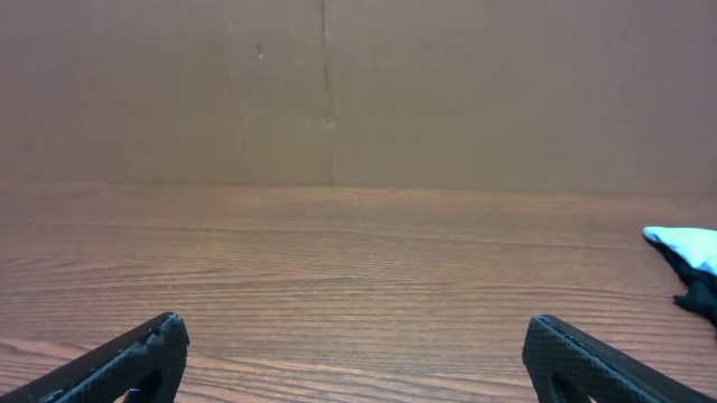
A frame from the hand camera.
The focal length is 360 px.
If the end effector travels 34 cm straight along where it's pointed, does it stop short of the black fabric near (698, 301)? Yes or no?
No.
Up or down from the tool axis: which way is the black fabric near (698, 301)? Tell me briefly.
It's down in the gripper's frame.
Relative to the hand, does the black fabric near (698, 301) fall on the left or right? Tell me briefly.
I'd say right.
